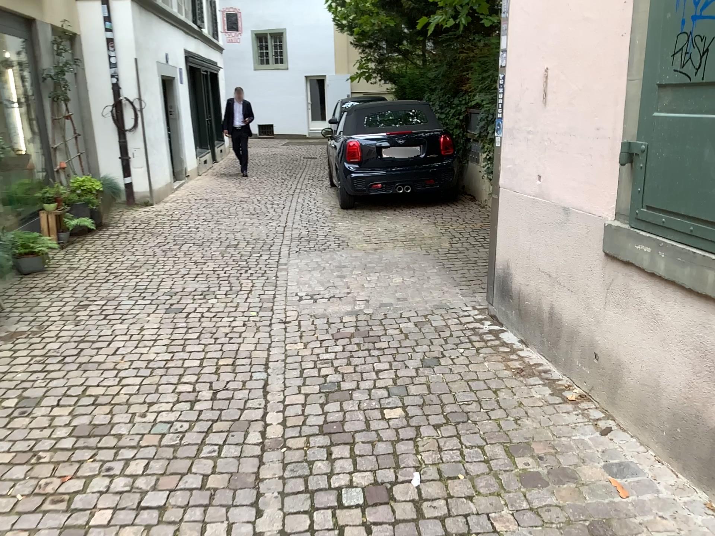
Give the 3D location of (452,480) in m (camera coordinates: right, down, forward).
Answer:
(0.40, 0.84, 2.35)

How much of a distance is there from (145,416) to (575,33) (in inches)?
109

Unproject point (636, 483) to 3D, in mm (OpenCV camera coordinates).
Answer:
(1097, 826, 2285)

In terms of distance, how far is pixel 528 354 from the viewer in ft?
11.2

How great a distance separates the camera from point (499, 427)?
2.70m

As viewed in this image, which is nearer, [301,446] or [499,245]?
[301,446]

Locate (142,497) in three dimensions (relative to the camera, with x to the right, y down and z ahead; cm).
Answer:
(-81, 88, 230)

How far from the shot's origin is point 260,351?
143 inches

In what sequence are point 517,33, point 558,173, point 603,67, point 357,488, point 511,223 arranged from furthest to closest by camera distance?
point 511,223, point 517,33, point 558,173, point 603,67, point 357,488

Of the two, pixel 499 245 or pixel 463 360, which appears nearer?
pixel 463 360

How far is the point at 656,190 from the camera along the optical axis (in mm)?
2305

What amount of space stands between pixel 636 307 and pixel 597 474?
0.70m

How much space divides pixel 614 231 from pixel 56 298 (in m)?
4.06

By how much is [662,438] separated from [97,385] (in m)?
2.74

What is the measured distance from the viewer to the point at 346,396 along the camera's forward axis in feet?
10.0

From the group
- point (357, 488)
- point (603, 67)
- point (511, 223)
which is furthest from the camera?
point (511, 223)

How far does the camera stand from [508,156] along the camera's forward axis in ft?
11.8

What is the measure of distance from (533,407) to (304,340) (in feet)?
4.95

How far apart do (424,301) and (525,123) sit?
158 centimetres

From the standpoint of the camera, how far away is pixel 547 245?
3.22 metres

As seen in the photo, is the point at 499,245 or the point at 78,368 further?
the point at 499,245

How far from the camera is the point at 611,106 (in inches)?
101

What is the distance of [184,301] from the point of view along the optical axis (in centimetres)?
455
